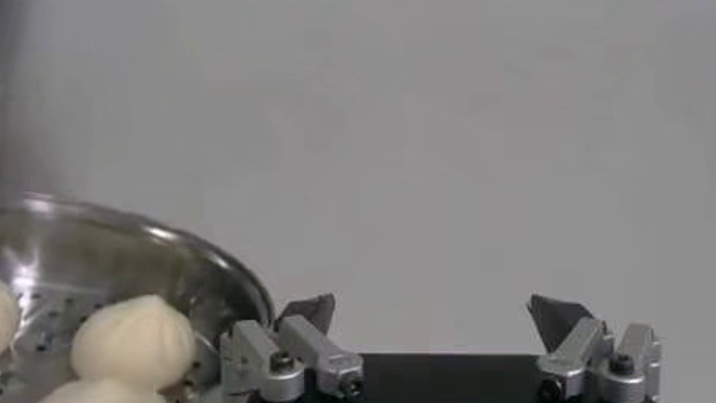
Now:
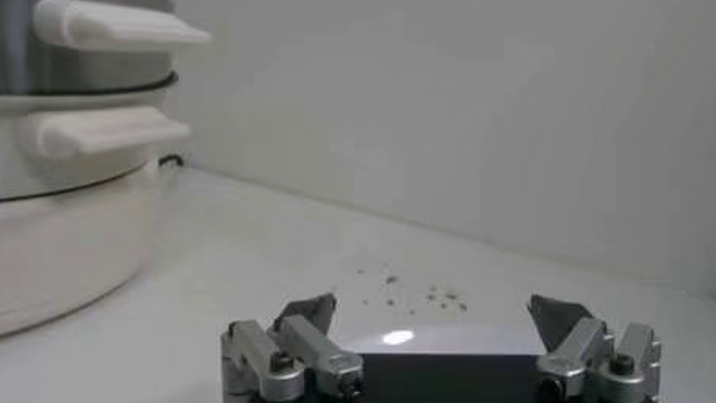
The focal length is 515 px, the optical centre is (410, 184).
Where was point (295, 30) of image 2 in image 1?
[426, 309]
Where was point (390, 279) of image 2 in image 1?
out of view
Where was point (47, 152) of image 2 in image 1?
out of view
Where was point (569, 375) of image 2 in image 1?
on the gripper
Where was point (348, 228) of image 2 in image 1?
out of view
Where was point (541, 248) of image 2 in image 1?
out of view
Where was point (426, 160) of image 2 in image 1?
out of view
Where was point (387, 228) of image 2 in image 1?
out of view
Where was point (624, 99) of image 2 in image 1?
out of view
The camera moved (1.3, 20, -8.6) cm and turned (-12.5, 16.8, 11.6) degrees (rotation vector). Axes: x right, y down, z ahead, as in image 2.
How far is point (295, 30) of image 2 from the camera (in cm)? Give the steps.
In image 1: (426, 309)
Lens distortion: small
Without the rotation = (426, 309) rotated by (12.5, -16.8, -11.6) degrees = (288, 206)
Parallax in y = 206 - 30 = 176 px
Pixels from centre = 206 - 184 = 22 px
Depth = (focal length × move down - pixels from centre × move ahead) / parallax = (515 × 20 - 22 × (-8.6)) / 176 = (10300 - (-189.2)) / 176 = 10489.2 / 176 = 59.6 cm
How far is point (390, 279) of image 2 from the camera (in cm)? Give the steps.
In image 1: out of view, so can't triangulate
Depth ≈ 46.8 cm
